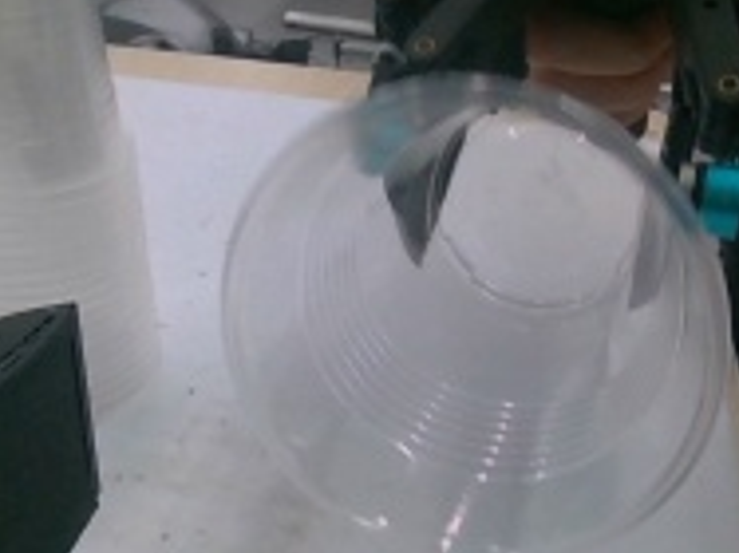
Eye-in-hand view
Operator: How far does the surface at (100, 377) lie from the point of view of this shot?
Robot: 0.295 meters
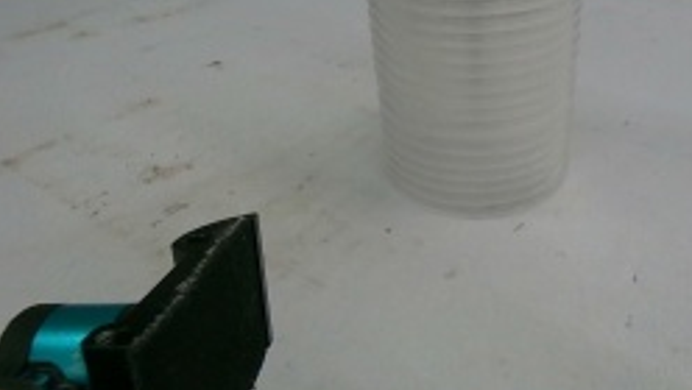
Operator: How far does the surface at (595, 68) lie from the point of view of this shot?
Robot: 0.292 meters
